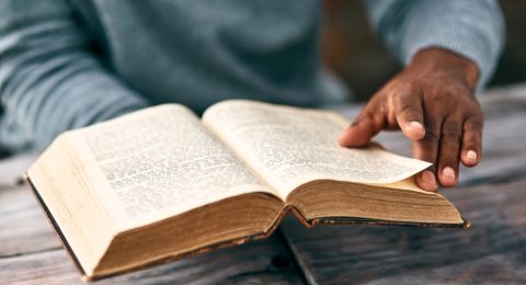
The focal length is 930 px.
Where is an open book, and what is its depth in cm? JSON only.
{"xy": [217, 182], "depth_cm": 67.8}
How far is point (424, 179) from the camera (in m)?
0.730
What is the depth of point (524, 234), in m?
0.793
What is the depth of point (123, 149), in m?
0.744
